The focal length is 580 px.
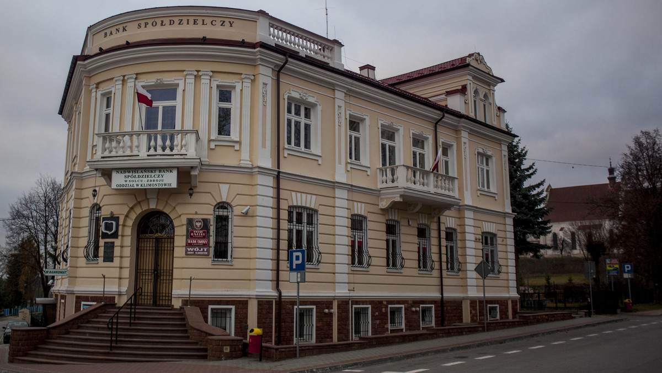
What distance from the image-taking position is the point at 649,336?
20312mm

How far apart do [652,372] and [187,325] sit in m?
11.6

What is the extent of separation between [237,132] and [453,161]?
1240 cm

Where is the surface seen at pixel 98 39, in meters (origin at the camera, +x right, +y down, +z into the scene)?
(-8.21, -5.19, 20.33)

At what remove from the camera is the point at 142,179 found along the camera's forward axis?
1761 centimetres

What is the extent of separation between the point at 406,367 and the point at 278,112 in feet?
30.9

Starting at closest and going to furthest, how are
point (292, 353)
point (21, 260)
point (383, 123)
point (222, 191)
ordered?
point (292, 353) → point (222, 191) → point (383, 123) → point (21, 260)

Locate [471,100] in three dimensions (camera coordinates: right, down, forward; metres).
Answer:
(7.03, -4.32, 28.81)

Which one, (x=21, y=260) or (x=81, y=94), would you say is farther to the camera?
(x=21, y=260)

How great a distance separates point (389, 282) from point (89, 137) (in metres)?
12.3

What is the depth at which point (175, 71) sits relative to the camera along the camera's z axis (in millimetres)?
18812

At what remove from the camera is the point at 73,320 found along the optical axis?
54.8 feet

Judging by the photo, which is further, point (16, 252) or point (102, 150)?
point (16, 252)

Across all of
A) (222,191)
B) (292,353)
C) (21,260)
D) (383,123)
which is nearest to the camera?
(292,353)

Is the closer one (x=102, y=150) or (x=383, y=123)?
(x=102, y=150)

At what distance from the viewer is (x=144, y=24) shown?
19.3 m

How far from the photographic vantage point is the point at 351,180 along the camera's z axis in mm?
21875

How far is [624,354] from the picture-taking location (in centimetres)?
1509

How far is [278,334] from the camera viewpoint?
59.9 ft

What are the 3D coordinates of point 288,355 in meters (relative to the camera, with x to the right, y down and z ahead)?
(-1.12, 4.47, 15.22)

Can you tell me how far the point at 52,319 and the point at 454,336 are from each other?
52.8ft

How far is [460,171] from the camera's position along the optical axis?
27234 millimetres

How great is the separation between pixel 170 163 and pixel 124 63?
173 inches
